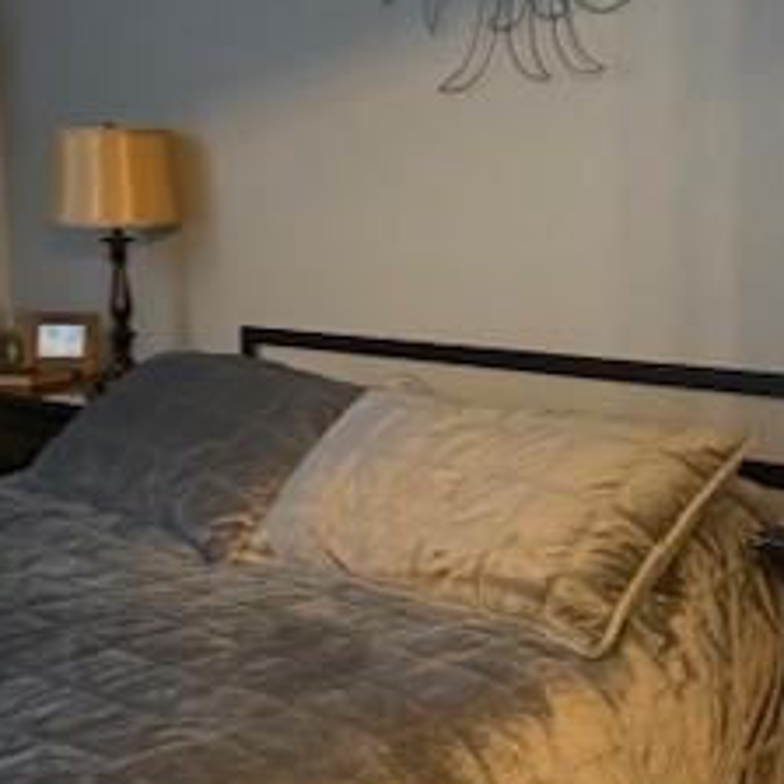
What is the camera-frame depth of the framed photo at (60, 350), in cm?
405.9
